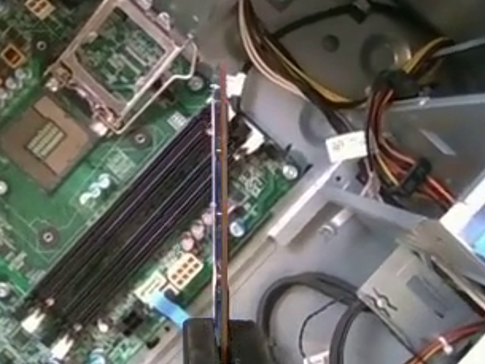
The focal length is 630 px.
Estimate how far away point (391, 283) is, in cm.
31.3
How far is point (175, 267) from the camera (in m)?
0.34
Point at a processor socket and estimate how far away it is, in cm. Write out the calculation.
Pixel: (50, 131)
Endpoints: (16, 116), (72, 166)
Span in pixels = √((72 − 16)² + (166 − 116)²) = 75 px
Actual span ≈ 4.1 cm
Depth = focal length × actual span / span in pixels = 630 × 4.1 / 75 = 34.4 cm
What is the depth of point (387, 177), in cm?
33.1
